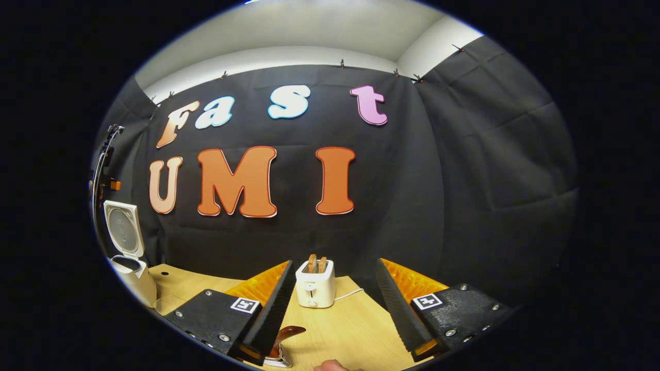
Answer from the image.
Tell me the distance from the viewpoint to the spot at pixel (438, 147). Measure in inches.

29.2 in

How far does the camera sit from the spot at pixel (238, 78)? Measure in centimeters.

66.9 cm

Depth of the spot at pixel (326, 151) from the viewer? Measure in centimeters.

67.3 cm

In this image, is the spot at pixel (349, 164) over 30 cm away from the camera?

Yes

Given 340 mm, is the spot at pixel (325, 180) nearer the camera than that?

No

